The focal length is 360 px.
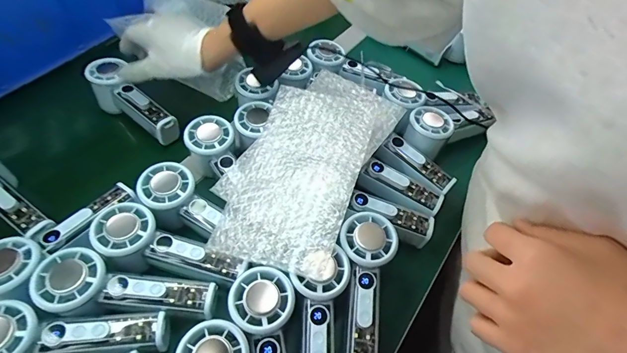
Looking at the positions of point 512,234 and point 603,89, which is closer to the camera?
point 603,89

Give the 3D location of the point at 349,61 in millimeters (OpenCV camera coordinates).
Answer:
(53, -173, 547)

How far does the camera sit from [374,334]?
0.330 meters

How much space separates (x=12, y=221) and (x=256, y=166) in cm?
25.9

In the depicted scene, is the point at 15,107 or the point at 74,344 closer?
the point at 74,344

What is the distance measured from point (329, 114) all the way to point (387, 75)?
6.84 inches

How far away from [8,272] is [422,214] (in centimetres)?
40.5

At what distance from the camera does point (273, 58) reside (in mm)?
439

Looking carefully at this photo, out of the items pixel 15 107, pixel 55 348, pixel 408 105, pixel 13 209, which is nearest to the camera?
pixel 55 348

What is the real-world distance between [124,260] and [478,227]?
1.148 feet

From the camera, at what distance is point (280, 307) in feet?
1.046

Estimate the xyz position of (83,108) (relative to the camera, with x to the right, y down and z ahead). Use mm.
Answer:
(-370, -110, 585)

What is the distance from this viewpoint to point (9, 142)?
52.2 cm

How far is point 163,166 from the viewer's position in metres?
0.395

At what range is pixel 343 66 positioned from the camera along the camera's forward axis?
1.786 ft

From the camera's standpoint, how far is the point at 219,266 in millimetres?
360

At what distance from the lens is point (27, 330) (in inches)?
11.66

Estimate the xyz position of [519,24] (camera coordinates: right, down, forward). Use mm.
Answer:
(87, -64, 154)

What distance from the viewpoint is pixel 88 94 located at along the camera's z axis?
582mm

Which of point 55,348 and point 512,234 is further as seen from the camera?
point 55,348

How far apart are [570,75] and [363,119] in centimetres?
29.2

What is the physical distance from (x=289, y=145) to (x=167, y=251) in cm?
16.8

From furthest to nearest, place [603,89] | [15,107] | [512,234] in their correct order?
1. [15,107]
2. [512,234]
3. [603,89]
